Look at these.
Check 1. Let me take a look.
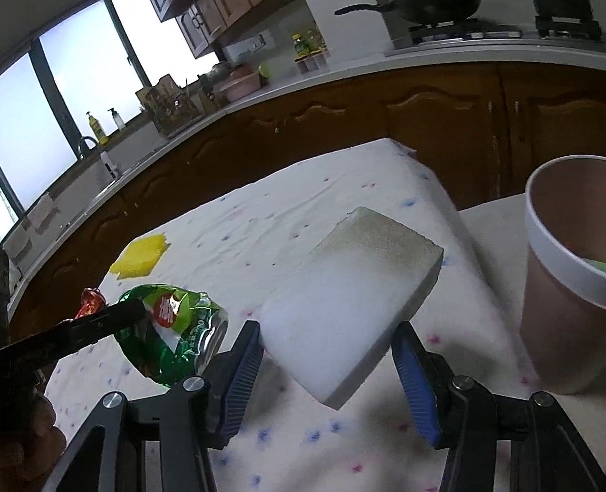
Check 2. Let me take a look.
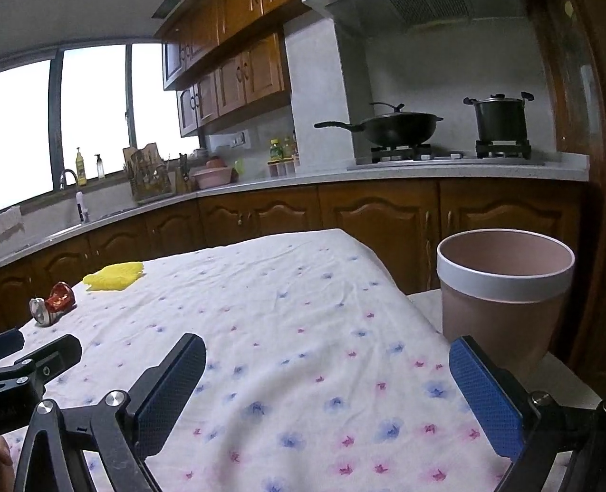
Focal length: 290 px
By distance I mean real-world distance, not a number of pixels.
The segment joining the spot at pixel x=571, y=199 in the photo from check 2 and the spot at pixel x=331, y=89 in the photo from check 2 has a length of 44 in.
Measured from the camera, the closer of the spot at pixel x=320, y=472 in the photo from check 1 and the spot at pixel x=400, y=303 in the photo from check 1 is the spot at pixel x=400, y=303 in the photo from check 1.
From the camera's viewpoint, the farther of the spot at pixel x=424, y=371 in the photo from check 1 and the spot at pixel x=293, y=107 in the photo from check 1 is the spot at pixel x=293, y=107 in the photo from check 1.
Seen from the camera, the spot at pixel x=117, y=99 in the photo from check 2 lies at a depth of 70 in.
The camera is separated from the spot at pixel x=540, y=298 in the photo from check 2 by 9 in.
